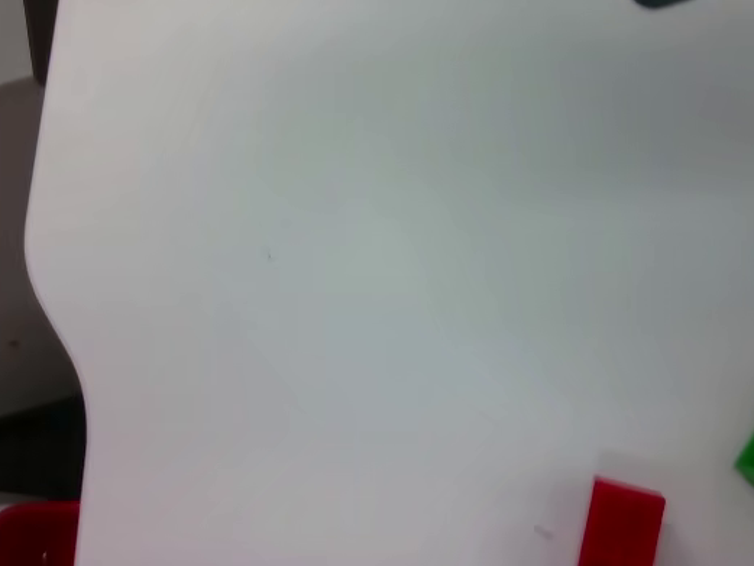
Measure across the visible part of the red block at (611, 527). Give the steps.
Actual size ≈ 1.6 cm
Opposite edges: (585, 523), (659, 537)
Size in pixels = √((659 − 585)² + (537 − 523)²) = 75 px
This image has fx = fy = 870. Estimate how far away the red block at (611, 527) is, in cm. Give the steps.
Distance = focal length × actual size ÷ size in pixels = 870 × 1.6 ÷ 75 = 18.6 cm
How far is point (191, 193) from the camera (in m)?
0.244
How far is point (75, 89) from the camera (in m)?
0.260
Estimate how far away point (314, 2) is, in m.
0.269
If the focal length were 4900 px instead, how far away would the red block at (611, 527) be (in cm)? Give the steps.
Distance = focal length × actual size ÷ size in pixels = 4900 × 1.6 ÷ 75 = 104.5 cm
